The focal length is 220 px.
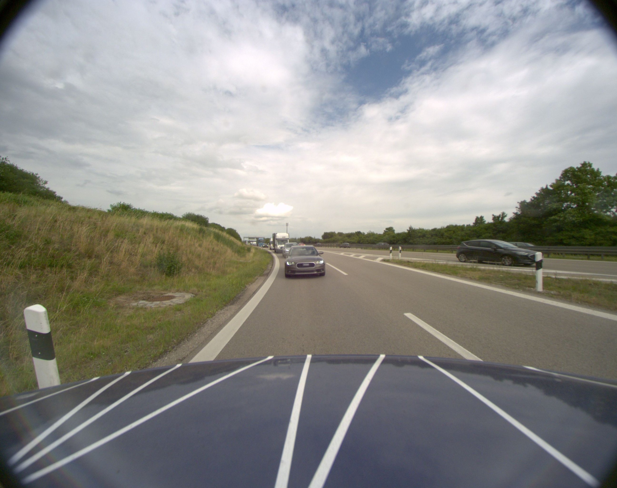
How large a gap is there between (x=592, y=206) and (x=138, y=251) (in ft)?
157

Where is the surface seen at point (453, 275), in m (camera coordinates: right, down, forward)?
(6.18, 1.26, 9.32)

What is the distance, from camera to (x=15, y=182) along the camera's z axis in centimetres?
3360

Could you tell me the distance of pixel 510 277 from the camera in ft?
28.6

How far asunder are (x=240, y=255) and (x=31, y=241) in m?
20.6

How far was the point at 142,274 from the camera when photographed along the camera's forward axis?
8.93 m

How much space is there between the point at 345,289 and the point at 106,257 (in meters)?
9.24

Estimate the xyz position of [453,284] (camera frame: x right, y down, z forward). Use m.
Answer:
(5.19, 1.38, 7.84)

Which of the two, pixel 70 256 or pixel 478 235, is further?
pixel 478 235

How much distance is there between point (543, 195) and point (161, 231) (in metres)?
48.3

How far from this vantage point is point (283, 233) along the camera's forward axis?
112ft

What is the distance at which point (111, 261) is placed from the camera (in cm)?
831

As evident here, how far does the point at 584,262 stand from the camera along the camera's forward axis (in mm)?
13691

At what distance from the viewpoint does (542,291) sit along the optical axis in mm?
6421

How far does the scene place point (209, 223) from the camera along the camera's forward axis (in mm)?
69561

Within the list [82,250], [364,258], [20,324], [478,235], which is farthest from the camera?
[478,235]

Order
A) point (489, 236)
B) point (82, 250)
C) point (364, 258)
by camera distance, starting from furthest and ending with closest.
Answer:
1. point (489, 236)
2. point (364, 258)
3. point (82, 250)

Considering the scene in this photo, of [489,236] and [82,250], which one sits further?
[489,236]

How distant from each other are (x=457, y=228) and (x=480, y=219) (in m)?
4.12

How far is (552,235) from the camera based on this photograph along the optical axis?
31.0m

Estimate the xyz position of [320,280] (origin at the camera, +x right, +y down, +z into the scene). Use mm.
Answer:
(505, 1540, 9749)

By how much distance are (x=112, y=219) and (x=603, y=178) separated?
53.0 m
